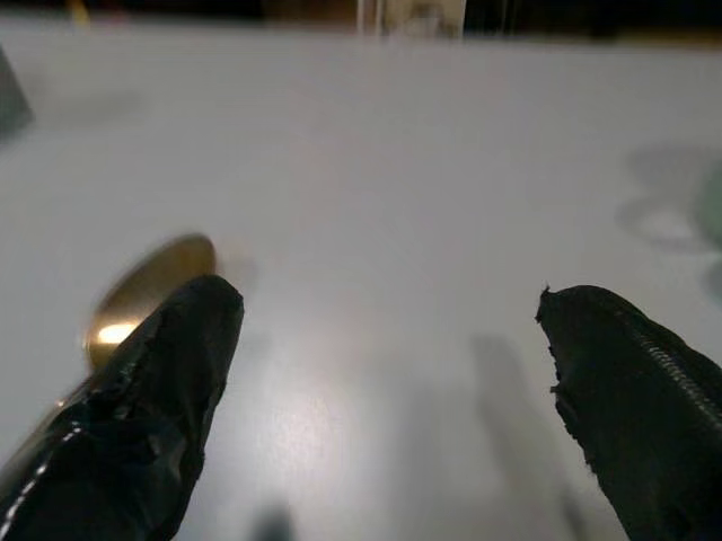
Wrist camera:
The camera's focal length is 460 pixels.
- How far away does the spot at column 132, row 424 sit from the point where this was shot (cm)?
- 6.1 centimeters.
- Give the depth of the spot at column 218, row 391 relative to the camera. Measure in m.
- 0.087 meters.
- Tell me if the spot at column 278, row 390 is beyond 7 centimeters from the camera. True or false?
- True.
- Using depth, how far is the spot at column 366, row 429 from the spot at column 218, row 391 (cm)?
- 5.3 centimeters.
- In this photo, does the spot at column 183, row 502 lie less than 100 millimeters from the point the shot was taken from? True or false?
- True.
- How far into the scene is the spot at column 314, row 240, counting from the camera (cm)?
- 19.4 centimeters.
